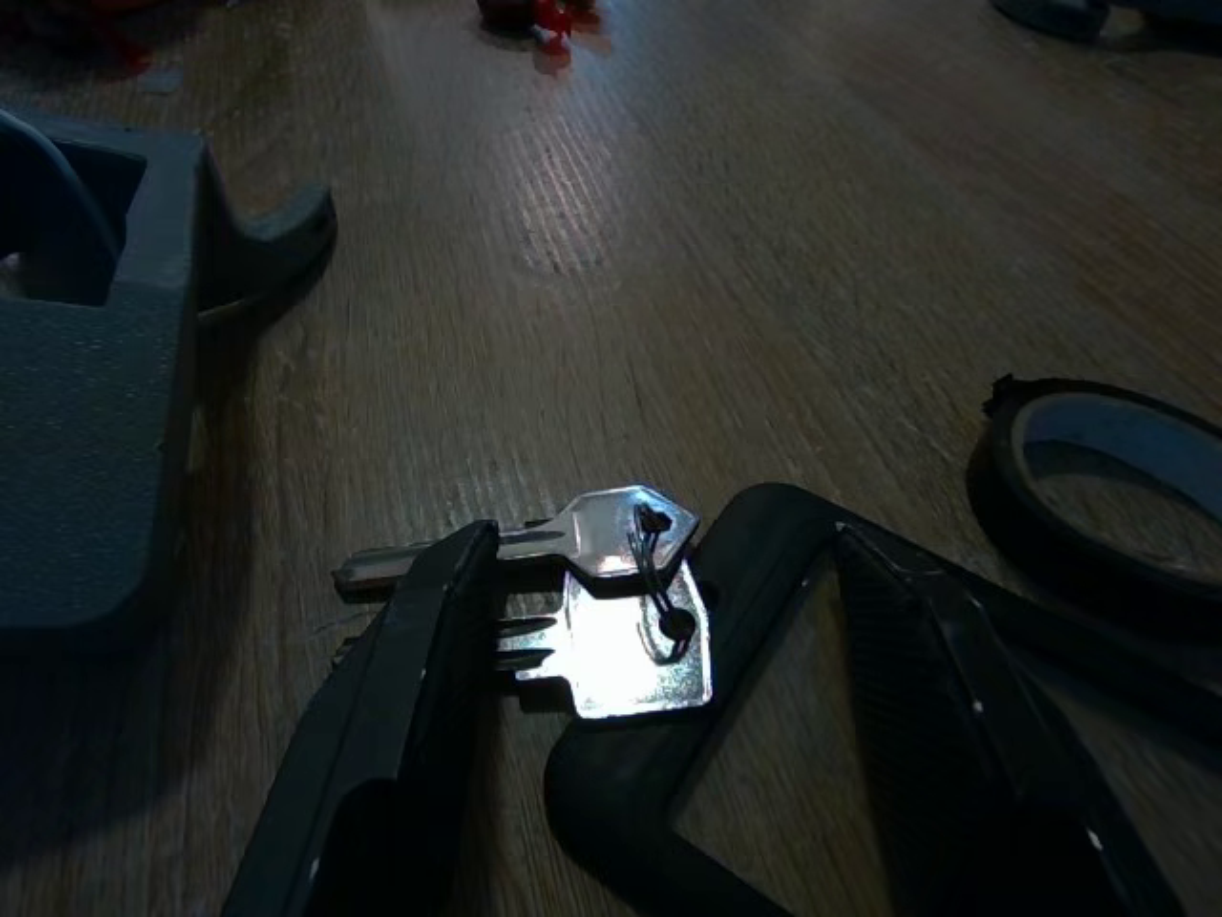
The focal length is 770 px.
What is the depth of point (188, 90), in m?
0.22
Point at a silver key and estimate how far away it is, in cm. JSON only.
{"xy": [608, 648], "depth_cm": 10.3}
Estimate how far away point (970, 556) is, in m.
0.12
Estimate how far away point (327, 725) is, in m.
0.07
